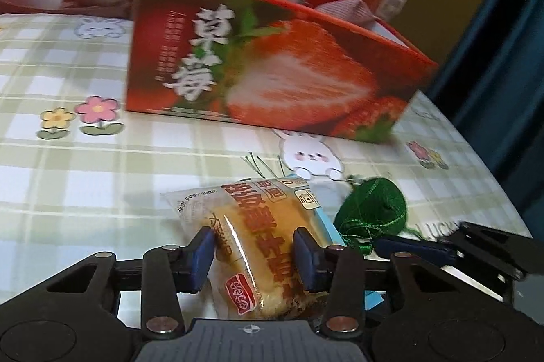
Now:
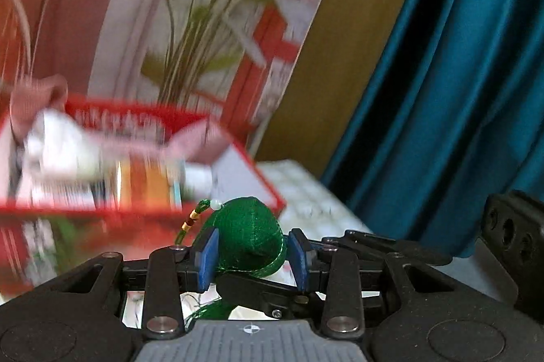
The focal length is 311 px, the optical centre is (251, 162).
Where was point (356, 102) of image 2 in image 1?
[462, 32]
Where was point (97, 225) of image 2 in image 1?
[279, 27]
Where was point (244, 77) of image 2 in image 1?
out of view
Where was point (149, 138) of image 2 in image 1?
hidden
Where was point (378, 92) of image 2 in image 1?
[482, 26]
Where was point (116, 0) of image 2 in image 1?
out of view
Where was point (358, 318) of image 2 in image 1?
on the gripper
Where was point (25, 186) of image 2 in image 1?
out of view
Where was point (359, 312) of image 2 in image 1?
on the gripper
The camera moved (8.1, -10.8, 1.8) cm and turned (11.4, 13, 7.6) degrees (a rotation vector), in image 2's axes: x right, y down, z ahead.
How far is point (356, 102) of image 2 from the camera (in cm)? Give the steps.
Match in image 1: (462, 32)
Lens distortion: too large to triangulate
Depth ~ 77.8 cm
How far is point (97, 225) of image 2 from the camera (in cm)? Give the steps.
Match in image 1: (279, 27)
Lens distortion: too large to triangulate
Depth ~ 22.0 cm
